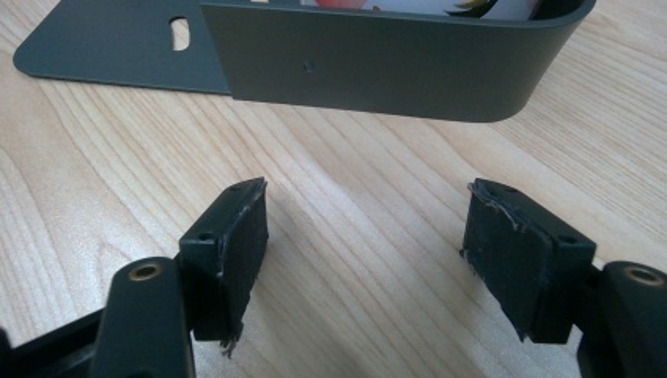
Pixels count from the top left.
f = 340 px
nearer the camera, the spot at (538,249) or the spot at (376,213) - the spot at (538,249)
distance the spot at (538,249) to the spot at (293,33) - 9.0 centimetres
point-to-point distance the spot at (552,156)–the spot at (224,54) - 12.2 centimetres
